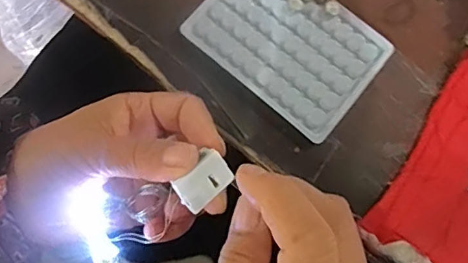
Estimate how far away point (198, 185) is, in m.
0.233
